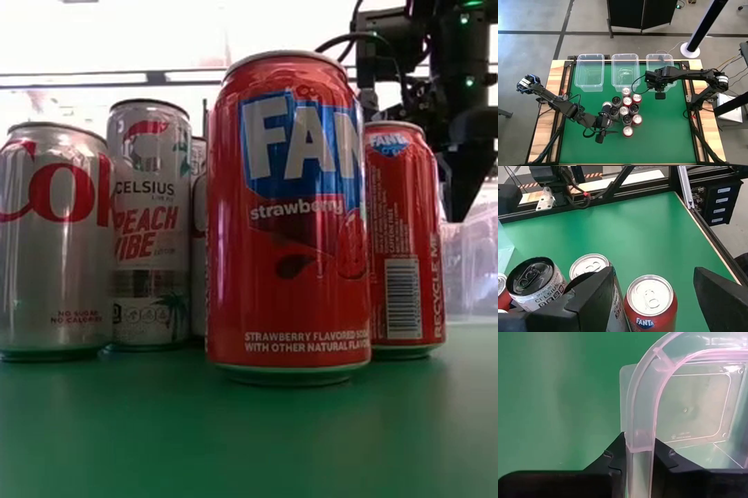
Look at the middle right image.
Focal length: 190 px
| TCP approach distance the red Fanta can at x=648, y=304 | 7.6 centimeters |
